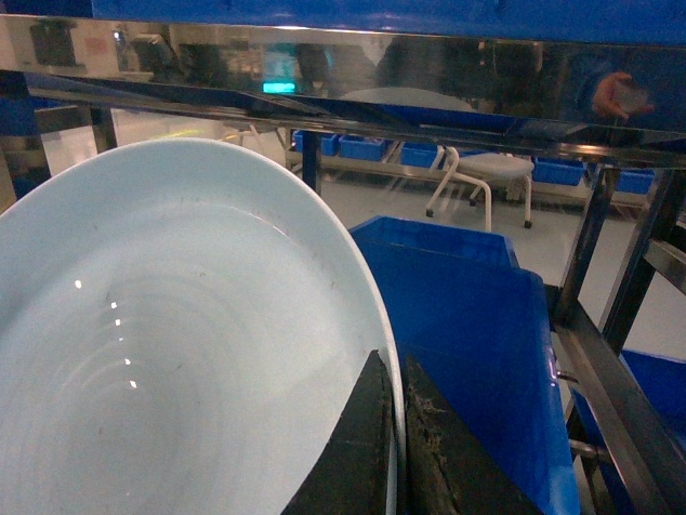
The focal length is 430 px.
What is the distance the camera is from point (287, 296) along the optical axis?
0.396ft

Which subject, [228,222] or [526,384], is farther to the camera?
[526,384]

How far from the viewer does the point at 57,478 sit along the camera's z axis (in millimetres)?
124

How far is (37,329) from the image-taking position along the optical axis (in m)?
0.144

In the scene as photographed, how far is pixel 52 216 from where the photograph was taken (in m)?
0.143

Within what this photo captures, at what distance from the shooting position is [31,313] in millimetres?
145

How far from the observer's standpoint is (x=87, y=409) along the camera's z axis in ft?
0.433

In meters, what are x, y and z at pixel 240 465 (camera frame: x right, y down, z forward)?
(-0.026, 0.053, 0.110)

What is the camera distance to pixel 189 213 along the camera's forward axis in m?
0.141

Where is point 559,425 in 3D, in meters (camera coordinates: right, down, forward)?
(0.152, 0.118, 0.298)

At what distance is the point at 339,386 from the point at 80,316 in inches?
3.71

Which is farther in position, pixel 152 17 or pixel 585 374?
pixel 585 374

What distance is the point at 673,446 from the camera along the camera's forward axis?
52.3 cm

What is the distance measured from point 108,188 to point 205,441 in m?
0.086

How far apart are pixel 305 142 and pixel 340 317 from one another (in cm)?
102.7

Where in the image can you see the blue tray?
(462,313)

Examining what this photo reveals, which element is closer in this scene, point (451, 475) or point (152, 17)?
point (451, 475)

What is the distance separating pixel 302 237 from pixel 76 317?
8.5 centimetres
